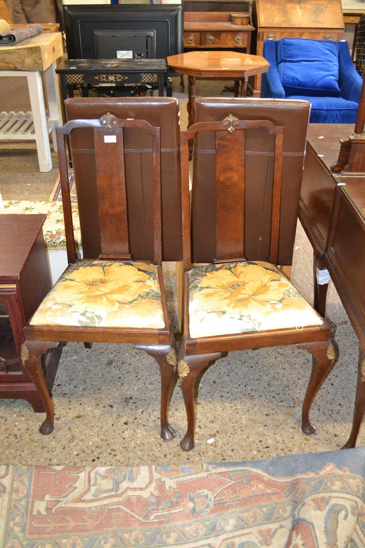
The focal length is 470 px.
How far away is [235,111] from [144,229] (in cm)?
56

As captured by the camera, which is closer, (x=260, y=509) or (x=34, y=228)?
(x=260, y=509)

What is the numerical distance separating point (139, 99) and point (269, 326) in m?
0.89

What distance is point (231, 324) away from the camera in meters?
1.45

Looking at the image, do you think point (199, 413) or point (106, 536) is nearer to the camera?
point (106, 536)

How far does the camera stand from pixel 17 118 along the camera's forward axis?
401cm

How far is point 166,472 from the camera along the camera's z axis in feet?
5.01

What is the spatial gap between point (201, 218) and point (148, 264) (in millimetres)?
274

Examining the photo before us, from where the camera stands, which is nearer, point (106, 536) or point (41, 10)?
point (106, 536)

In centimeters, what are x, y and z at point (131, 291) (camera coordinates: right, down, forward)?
(-17, 6, 157)

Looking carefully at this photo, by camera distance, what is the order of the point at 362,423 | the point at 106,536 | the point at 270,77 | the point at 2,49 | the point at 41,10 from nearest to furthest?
the point at 106,536 → the point at 362,423 → the point at 2,49 → the point at 270,77 → the point at 41,10

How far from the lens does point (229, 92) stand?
612cm

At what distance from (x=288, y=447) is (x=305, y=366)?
44cm

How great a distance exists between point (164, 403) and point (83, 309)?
1.36ft

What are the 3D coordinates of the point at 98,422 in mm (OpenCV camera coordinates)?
(-306, 537, 1710)

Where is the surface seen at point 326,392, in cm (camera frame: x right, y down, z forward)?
(56, 46, 184)

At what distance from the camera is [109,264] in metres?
1.73

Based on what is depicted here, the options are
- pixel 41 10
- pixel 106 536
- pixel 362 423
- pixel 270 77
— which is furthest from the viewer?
pixel 41 10

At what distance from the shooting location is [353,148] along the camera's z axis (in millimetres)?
1624

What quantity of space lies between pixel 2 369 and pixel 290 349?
3.88 feet

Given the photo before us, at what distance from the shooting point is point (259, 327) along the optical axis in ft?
4.75

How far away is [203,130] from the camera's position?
5.23 ft

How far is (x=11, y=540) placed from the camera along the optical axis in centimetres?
135
